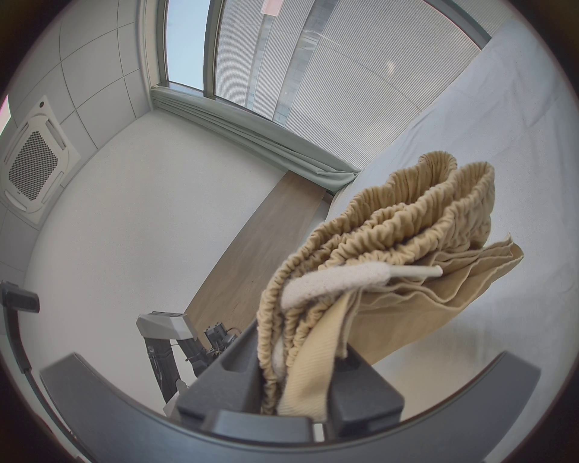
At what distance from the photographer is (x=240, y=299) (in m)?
0.885

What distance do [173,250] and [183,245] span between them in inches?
3.04

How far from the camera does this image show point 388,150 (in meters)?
0.758

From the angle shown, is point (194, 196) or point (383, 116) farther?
point (194, 196)

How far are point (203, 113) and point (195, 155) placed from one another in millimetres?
442

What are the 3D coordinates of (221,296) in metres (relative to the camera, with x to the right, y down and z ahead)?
(-0.404, 0.390, 0.863)

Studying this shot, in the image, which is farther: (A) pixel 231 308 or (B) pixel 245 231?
(B) pixel 245 231

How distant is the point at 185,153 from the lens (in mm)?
1194

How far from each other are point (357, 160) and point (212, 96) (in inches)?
61.07

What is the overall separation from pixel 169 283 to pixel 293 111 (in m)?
1.546

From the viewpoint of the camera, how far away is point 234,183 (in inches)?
47.74

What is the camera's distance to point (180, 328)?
30.0 cm

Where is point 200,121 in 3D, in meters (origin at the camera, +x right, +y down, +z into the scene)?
(-0.881, -1.102, 1.234)

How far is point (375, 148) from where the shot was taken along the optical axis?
99.7 cm

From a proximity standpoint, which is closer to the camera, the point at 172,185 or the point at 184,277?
the point at 184,277

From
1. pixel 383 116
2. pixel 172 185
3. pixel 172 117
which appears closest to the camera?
pixel 383 116

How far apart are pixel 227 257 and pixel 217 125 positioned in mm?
1210

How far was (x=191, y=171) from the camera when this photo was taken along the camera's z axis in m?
1.142

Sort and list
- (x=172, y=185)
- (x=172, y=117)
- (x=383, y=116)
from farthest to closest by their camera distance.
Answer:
(x=172, y=117), (x=172, y=185), (x=383, y=116)

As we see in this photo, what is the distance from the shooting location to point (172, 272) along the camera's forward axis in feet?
2.797

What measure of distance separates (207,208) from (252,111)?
38.79 inches

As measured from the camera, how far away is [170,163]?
111.8cm

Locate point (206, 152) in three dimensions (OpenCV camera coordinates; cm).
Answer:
(-75.7, -73.4, 124.8)
